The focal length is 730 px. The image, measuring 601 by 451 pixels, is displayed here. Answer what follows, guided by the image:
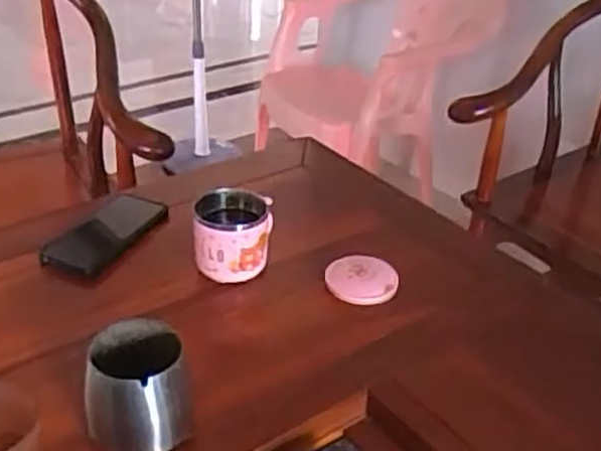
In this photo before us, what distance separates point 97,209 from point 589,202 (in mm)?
1170

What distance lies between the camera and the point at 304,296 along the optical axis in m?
0.796

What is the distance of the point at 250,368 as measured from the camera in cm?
69.3

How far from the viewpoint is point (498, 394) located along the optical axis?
69.6cm

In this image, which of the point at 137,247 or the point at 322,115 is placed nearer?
the point at 137,247

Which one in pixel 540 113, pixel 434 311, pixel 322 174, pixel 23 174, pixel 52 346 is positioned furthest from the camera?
pixel 540 113

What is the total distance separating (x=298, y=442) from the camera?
0.639 metres

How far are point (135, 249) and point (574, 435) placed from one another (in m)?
0.516

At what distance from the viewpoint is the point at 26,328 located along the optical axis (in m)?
0.751

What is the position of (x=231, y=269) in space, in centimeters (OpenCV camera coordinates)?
(-7.5, 4.7, 78.8)

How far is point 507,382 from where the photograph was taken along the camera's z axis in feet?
2.326

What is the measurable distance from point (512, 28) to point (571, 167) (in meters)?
0.361

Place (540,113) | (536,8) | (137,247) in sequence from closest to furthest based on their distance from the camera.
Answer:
1. (137,247)
2. (536,8)
3. (540,113)

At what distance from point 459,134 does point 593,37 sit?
43.6 cm

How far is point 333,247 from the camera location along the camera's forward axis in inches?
34.03

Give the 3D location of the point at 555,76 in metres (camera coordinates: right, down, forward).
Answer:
(0.483, -0.283, 1.405)

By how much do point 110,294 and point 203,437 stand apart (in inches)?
9.44

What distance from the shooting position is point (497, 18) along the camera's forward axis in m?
1.791

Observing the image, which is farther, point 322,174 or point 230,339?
point 322,174

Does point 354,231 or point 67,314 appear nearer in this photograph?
point 67,314

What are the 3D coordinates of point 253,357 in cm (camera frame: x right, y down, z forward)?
(-4.6, 12.9, 71.2)

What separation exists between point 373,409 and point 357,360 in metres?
0.050

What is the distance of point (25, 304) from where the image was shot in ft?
2.548
